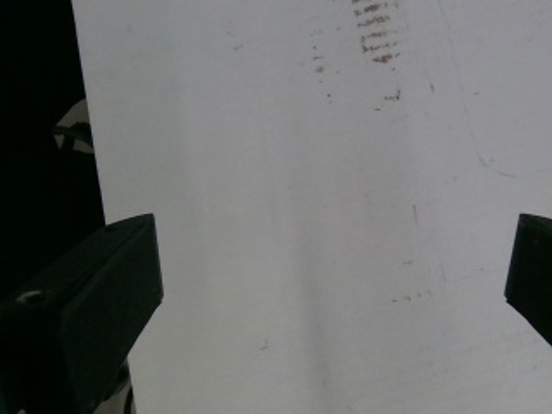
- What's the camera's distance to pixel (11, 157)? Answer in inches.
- 16.9in.
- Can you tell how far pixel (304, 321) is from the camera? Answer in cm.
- 28.8cm.
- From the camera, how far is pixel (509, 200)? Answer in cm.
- 29.8cm.
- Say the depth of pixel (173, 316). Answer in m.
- 0.288m.
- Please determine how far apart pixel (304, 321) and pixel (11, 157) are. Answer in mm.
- 371mm.
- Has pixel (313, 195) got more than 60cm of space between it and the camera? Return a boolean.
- False
